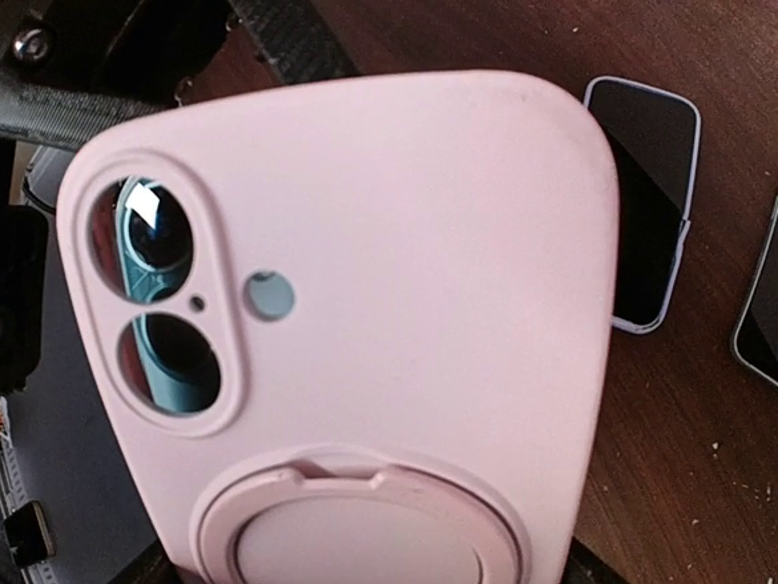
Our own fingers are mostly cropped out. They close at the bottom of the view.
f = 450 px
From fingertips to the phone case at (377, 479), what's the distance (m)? 0.046 m
